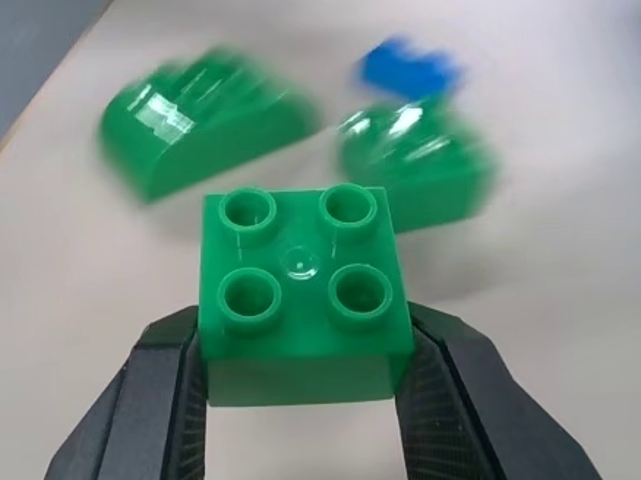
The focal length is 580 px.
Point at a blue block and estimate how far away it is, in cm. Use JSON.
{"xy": [392, 69], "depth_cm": 19.1}
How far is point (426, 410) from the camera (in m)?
0.077
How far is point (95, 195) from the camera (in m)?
0.161
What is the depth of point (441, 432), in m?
0.071
